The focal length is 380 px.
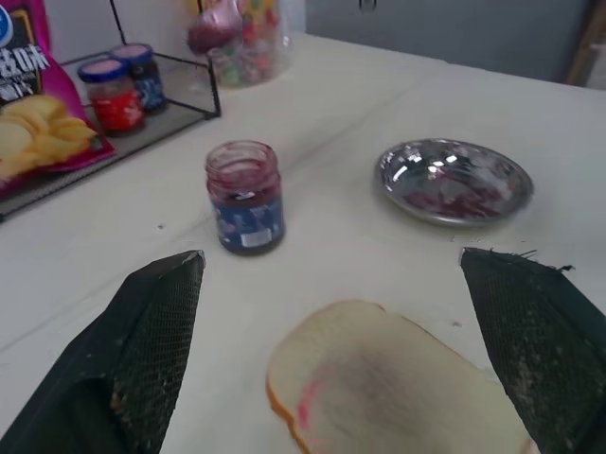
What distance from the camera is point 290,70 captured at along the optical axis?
2.177 feet

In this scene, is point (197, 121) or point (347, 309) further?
point (197, 121)

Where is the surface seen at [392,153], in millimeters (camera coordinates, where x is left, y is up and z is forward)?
(-92, 78, 374)

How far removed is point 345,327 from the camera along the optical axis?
0.801 feet

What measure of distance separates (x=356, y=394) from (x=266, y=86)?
52.1 cm

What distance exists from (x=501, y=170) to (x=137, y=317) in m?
0.37

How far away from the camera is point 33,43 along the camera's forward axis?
348 millimetres

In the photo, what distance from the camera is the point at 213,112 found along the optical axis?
1.697 ft

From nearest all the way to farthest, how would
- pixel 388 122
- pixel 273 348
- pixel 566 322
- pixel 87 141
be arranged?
pixel 566 322 → pixel 273 348 → pixel 87 141 → pixel 388 122

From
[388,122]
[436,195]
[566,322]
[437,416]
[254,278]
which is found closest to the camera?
[566,322]

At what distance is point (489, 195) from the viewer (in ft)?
1.12

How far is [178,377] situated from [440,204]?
30.4 cm

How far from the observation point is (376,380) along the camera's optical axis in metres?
0.22

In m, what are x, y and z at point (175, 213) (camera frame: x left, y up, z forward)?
(0.120, 0.017, 0.360)

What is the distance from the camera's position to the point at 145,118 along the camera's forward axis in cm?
51.7

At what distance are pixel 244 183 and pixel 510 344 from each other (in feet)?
0.72

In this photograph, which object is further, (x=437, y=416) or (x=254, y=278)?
(x=254, y=278)

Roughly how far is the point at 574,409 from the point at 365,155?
385mm

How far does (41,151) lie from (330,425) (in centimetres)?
37.7

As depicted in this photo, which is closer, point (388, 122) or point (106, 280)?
point (106, 280)

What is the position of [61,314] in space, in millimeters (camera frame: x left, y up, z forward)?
(177, -62, 275)

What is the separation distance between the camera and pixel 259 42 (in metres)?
0.58

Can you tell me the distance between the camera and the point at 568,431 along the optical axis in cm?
6.1
